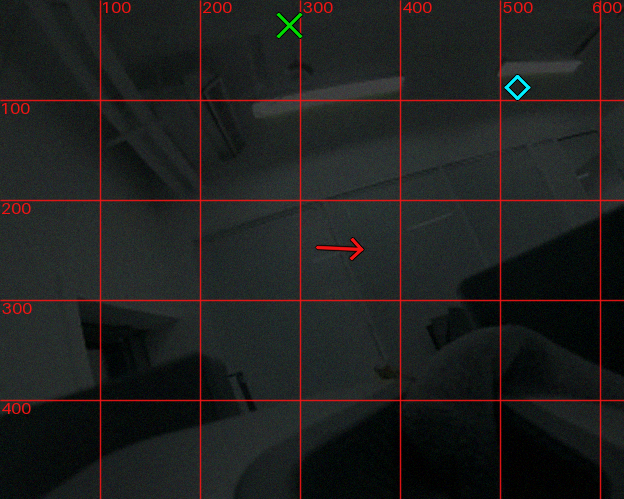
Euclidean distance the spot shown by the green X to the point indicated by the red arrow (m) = 2.0
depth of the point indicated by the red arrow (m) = 2.7
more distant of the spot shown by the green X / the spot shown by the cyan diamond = spot shown by the cyan diamond
